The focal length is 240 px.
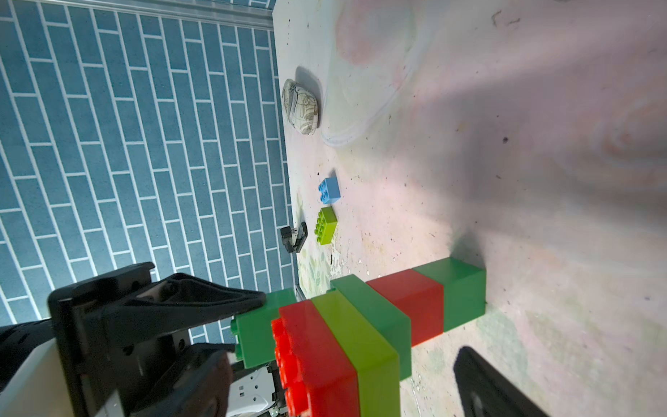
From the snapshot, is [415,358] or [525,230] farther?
[415,358]

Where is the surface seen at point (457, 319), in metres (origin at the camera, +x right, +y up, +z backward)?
(0.081, -0.068, -0.156)

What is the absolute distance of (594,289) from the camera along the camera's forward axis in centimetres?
11.2

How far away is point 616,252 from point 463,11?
0.500ft

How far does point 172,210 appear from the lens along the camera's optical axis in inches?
26.53

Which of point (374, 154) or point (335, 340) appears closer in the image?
point (335, 340)

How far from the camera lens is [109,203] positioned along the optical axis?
619 mm

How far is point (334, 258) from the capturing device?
0.44 metres

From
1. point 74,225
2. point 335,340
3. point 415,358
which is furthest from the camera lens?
point 74,225

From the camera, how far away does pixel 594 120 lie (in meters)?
0.11

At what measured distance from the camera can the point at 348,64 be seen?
0.31 m

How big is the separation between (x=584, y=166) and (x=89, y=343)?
25.1cm

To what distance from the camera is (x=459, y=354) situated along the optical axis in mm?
91

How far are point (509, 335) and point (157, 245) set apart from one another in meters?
0.79

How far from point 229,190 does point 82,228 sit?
13.66 inches

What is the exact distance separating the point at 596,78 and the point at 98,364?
0.27 m

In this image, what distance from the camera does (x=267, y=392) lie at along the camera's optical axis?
458 millimetres

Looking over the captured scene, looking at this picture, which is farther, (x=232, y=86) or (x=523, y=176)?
(x=232, y=86)

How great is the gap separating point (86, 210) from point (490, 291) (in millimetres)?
836

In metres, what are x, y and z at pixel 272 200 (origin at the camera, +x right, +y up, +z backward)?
(-0.190, 0.022, -0.774)

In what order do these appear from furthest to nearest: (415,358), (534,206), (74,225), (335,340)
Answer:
(74,225) → (415,358) → (534,206) → (335,340)

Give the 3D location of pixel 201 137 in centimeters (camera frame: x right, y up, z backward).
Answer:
(-35.6, 17.9, -67.5)

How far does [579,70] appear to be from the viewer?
11.1 centimetres
